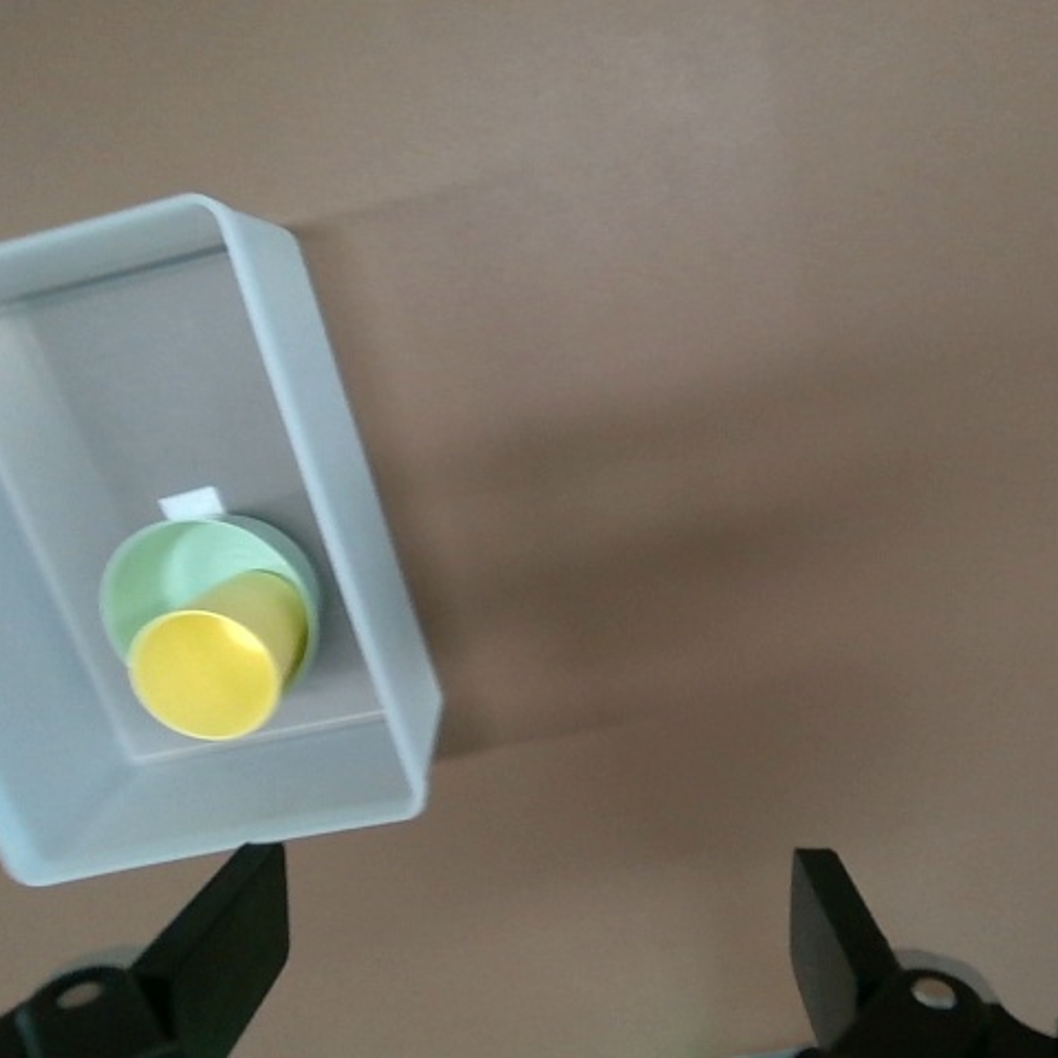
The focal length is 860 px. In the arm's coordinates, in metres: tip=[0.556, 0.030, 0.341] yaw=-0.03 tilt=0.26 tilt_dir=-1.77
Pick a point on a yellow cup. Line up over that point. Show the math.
Yellow cup: at (210, 662)
Going straight down, the gripper lands at: (605, 440)
Gap right in the picture: about -0.206 m
Gap up in the picture: about -0.095 m
Picture right, in the arm's axes = (cos(yaw), sin(yaw)) = (cos(-0.03), sin(-0.03)) = (1.000, -0.030)
Picture up, in the arm's axes = (-sin(yaw), cos(yaw)) = (0.030, 1.000)
Move = gap right * picture right + gap up * picture up = -0.206 * (1.000, -0.030) + (-0.095) * (0.030, 1.000) = (-0.209, -0.089) m
New position = tip + move = (0.556, 0.030) + (-0.209, -0.089) = (0.347, -0.059) m
Length of the move = sqrt((-0.209)^2 + (-0.089)^2) = 0.227 m
Lined up already (within 0.02 m)? 0.227 >= 0.02, so no
